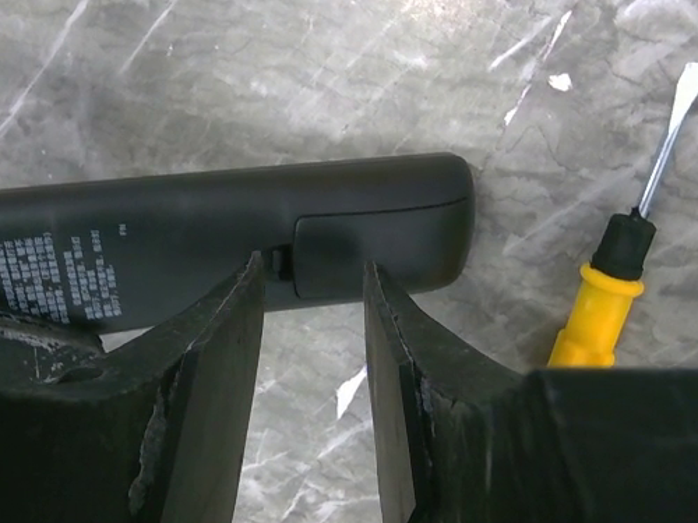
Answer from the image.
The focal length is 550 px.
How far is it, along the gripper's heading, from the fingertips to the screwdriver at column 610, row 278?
11 mm
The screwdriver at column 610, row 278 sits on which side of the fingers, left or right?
right
